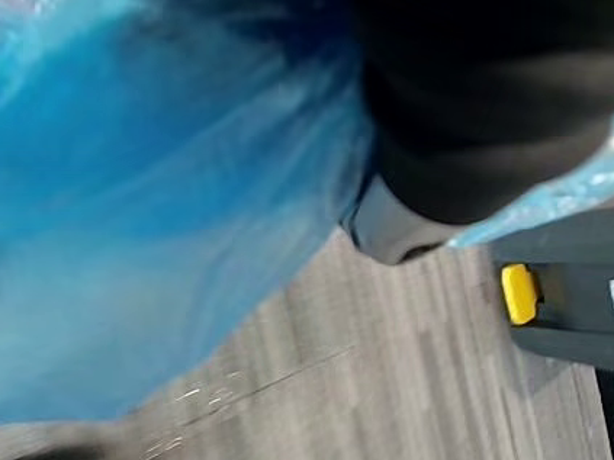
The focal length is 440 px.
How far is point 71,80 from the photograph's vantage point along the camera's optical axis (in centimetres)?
8.8

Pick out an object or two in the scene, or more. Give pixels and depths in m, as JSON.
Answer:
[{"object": "blue bag", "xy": [106, 219], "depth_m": 0.099}]

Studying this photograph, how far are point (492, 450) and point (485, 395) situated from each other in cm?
12.4

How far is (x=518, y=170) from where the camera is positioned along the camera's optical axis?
6.3 cm

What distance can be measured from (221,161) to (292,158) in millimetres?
15

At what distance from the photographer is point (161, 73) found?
3.33 inches

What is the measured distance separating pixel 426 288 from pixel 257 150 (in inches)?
36.38

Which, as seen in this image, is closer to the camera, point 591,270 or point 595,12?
point 595,12

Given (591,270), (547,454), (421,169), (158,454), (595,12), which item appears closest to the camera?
(595,12)

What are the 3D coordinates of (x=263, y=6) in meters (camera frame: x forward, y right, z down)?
(0.077, -0.008, -0.040)

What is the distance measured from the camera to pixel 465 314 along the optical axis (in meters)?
1.033

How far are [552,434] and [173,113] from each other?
4.663 ft

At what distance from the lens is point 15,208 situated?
0.100m

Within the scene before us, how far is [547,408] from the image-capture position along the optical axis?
1.208 m

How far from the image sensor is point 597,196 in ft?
0.359

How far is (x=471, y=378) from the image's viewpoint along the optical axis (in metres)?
1.024

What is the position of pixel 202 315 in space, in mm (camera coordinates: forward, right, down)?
(117, -28, 23)

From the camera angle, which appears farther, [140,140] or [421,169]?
[140,140]
